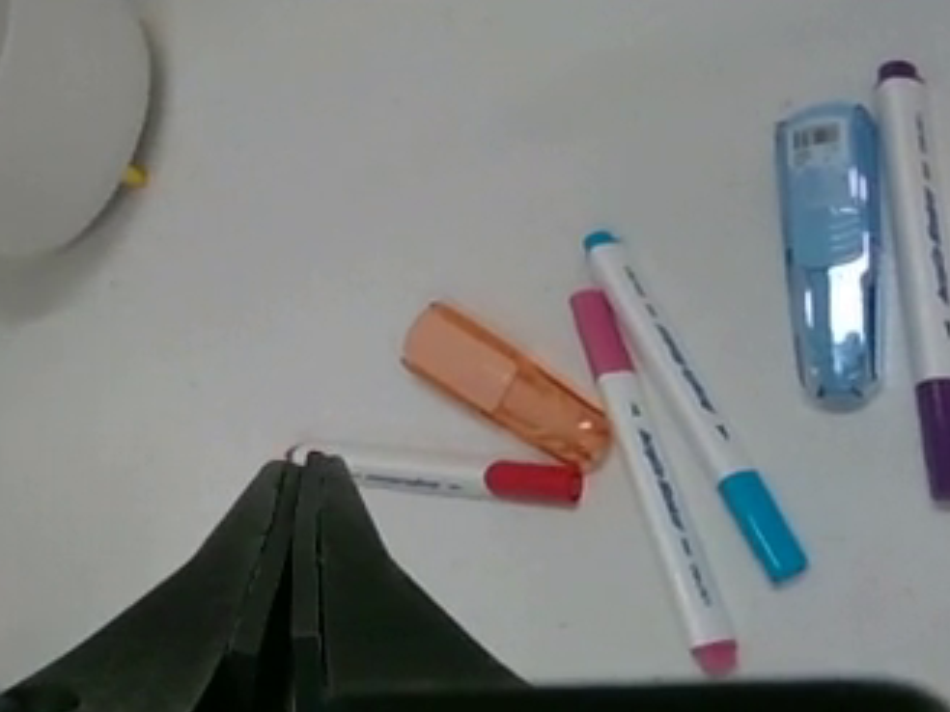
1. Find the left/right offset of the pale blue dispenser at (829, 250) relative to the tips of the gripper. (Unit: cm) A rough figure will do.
To be in line with the pale blue dispenser at (829, 250), the fingertips should slide 14 cm to the right.
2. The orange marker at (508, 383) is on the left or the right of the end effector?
From the hand's current position, the orange marker at (508, 383) is to the right.
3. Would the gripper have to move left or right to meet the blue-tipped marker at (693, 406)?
To reach the blue-tipped marker at (693, 406), the hand has to go right.
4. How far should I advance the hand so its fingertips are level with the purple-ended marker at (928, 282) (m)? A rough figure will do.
Only counting the approach direction, the purple-ended marker at (928, 282) is forward of the fingertip plane by 0.12 m.
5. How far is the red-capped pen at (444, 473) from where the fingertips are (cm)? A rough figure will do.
From the end effector fingertips to the red-capped pen at (444, 473) it is 25 cm.
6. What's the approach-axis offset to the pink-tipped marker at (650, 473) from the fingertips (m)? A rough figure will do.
The along-axis distance from the fingertips to the pink-tipped marker at (650, 473) works out to 0.11 m.
